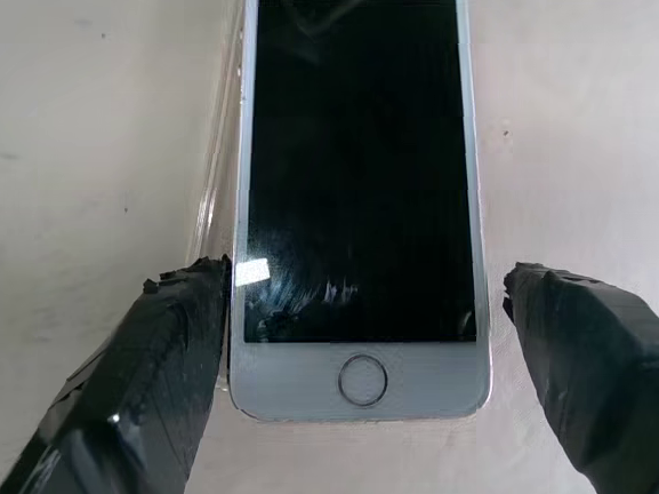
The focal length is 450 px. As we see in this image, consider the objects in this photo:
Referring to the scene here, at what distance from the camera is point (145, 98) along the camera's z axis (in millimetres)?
113

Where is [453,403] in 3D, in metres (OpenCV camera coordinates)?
(0.026, 0.032, 0.094)

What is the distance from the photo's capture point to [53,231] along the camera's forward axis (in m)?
0.106

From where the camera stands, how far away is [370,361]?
0.093 meters

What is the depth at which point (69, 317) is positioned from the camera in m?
0.104

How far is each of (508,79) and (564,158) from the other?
28 mm

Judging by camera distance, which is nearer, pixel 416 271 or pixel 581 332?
pixel 581 332

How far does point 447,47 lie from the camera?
0.107 m

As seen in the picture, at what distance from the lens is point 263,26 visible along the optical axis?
4.05 inches

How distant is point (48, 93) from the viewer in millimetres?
110

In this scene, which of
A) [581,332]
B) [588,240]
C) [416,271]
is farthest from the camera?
[588,240]

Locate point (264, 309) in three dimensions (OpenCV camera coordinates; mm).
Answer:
(-13, 13, 92)

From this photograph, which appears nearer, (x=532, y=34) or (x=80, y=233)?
(x=80, y=233)

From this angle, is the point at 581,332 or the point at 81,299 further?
the point at 81,299

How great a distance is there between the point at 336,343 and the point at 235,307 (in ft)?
0.072

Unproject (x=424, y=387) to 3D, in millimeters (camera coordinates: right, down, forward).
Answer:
(20, 29, 93)

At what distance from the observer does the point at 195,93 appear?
0.115m

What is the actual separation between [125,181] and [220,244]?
0.028 metres

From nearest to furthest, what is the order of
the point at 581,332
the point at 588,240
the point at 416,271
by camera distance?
the point at 581,332 < the point at 416,271 < the point at 588,240

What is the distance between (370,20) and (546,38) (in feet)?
0.209

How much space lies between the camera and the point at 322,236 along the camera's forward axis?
9.6cm

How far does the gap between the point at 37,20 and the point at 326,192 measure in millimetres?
88

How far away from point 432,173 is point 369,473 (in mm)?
72
